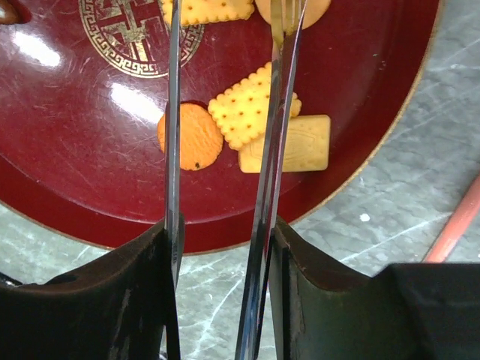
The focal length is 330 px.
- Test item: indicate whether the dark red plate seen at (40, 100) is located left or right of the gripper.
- Left for the dark red plate.
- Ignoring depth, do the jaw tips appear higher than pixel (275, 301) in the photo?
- Yes.
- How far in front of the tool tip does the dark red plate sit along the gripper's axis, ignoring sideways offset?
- 3.4 inches.
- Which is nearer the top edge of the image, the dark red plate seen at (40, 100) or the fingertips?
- The dark red plate seen at (40, 100) is nearer the top of the image than the fingertips.
